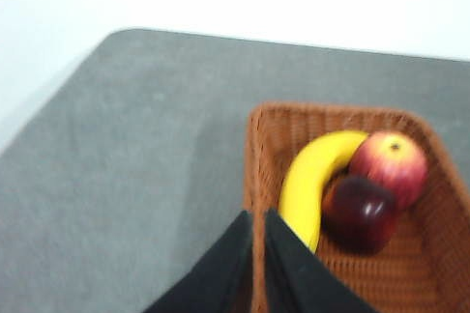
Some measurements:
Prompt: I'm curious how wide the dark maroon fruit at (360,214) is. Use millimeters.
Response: Around 59 millimeters across.

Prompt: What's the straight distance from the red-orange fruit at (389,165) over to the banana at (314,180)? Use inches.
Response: I'd say 2.6 inches.

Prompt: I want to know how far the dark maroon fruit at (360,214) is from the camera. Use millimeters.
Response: Close to 354 millimeters.

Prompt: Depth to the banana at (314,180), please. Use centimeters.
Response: It's about 40.0 centimeters away.

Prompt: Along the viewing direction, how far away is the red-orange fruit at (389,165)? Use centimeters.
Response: 39.0 centimeters or so.

